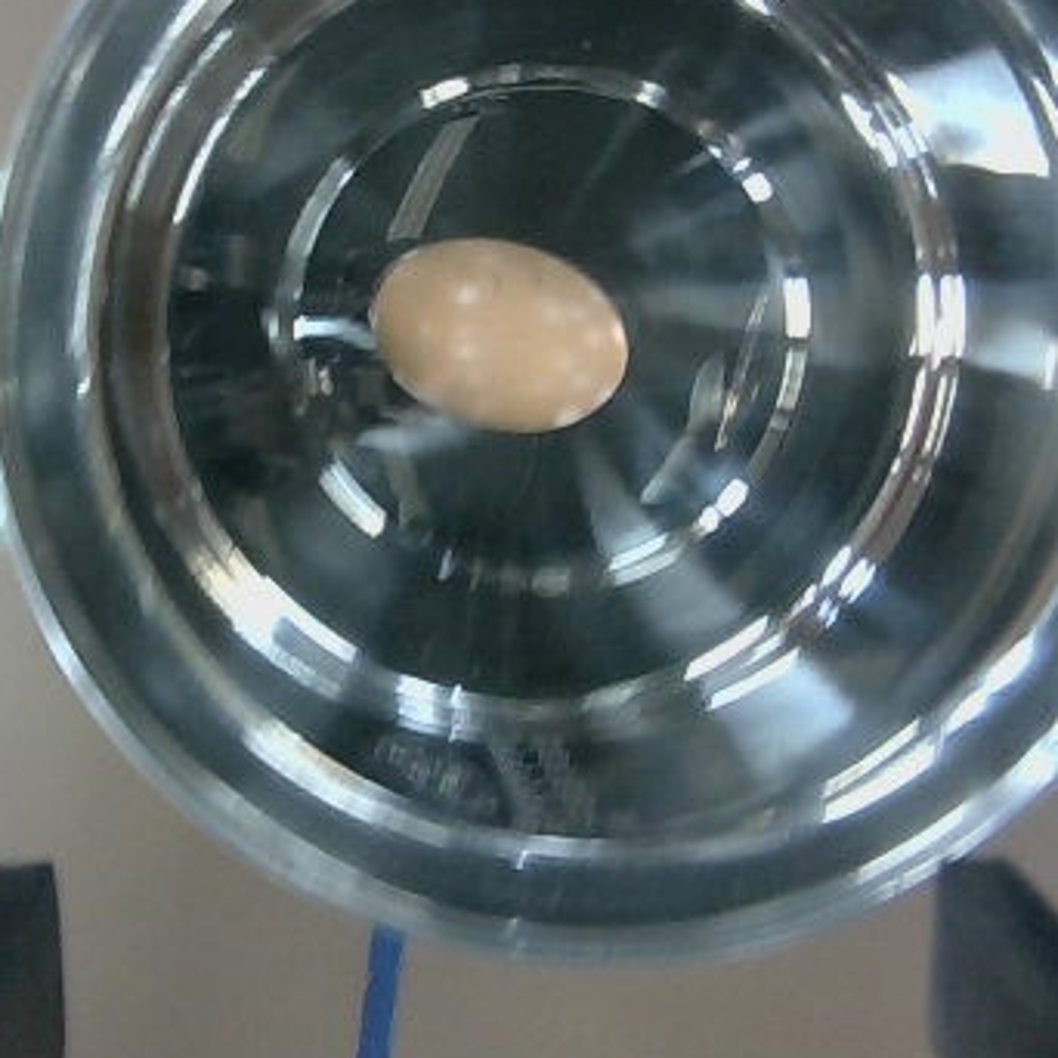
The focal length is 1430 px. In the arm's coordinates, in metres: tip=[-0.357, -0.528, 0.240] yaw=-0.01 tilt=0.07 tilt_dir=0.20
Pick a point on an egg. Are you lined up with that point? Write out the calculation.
Egg: at (496, 332)
Going straight down, the gripper lands at: (375, 541)
Error right in the image ≈ 0.025 m
Error up in the image ≈ 0.054 m
Image right, in the arm's axes = (cos(yaw), sin(yaw)) = (cos(-0.01), sin(-0.01)) = (1.000, -0.010)
Image up, in the arm's axes = (-sin(yaw), cos(yaw)) = (0.010, 1.000)
Move = error right × image right + error up × image up = 0.025 × (1.000, -0.010) + 0.054 × (0.010, 1.000) = (0.026, 0.054) m
Goal = tip + move = (-0.357, -0.528) + (0.026, 0.054) = (-0.331, -0.474) m
Distance to move = √(0.026² + 0.054²) = 0.060 m
Lined up (within 0.02 m)? 0.060 ≥ 0.02, so no
